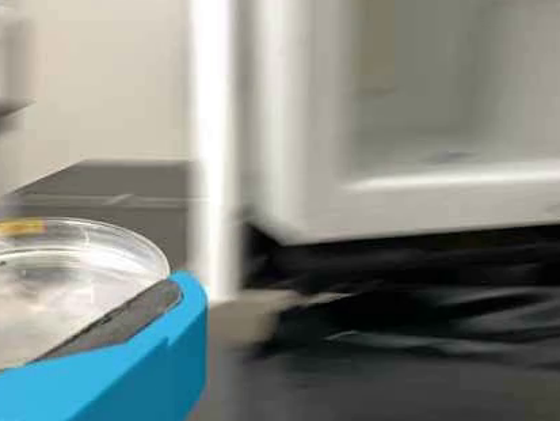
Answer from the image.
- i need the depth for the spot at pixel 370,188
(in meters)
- Its depth is about 0.389 m.
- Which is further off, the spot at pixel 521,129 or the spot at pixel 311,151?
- The spot at pixel 521,129 lies farther out.
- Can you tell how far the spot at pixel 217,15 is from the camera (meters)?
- Maybe 0.382 m.
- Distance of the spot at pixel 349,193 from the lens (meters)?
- Close to 0.385 m.
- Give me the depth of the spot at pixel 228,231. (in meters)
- The camera is 0.386 m from the spot at pixel 228,231.
